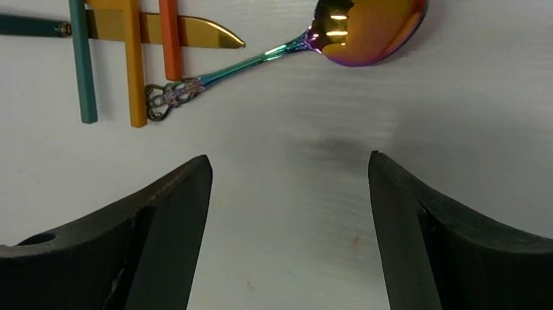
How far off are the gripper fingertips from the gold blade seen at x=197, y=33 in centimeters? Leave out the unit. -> 8.4
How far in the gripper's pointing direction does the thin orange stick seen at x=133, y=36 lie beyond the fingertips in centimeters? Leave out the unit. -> 7.8
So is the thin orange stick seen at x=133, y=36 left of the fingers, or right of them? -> left
